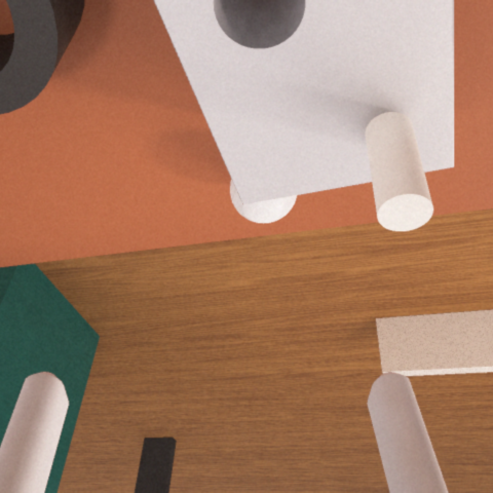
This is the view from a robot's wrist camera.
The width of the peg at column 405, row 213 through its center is 2.0 cm.
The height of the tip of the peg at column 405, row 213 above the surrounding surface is 5.0 cm.
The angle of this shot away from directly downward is 50°.
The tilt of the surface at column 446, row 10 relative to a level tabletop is 0°.
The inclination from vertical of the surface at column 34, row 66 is 90°.
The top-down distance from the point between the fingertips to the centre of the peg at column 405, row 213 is 7.1 cm.
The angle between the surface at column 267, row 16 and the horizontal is 90°.
